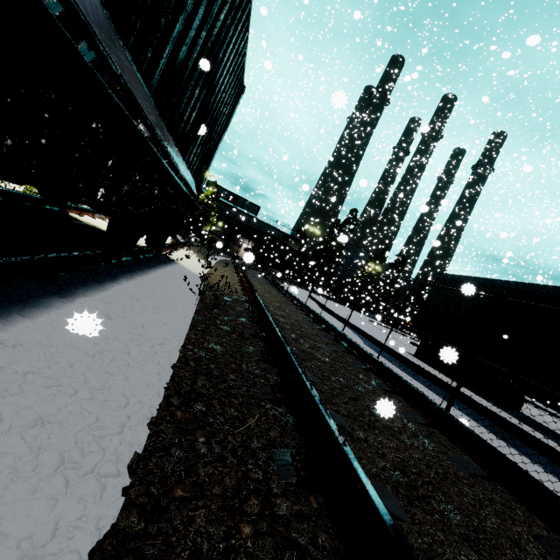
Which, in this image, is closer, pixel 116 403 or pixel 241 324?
pixel 116 403

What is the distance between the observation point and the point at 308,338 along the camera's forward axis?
5.02 metres

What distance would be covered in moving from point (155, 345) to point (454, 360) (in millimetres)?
3050

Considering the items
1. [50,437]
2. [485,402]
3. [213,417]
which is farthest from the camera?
[485,402]

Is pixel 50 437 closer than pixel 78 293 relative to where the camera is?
Yes

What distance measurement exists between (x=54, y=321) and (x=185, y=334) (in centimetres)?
116

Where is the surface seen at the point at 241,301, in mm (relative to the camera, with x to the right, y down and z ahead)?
(-747, 411, 5371)

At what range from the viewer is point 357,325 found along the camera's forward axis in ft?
47.4

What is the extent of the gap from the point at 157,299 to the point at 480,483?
11.3 feet

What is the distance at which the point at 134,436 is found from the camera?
1254 mm

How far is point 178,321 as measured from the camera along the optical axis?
2.93 m

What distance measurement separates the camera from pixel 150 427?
1.37 metres

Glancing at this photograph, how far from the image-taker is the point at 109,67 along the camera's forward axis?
4.43ft

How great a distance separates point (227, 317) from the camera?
3900 millimetres

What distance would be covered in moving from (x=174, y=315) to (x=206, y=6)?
9.95 feet

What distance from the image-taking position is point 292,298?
1061cm

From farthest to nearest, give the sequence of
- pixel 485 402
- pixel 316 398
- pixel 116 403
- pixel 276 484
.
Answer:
pixel 485 402, pixel 316 398, pixel 116 403, pixel 276 484

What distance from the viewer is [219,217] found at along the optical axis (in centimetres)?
5012

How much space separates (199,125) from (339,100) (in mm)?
2236

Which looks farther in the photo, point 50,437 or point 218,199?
point 218,199

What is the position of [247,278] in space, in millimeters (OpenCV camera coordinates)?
(-992, -40, 8461)

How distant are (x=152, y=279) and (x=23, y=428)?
294 cm

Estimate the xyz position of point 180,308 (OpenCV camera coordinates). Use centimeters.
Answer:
(-121, 35, 342)
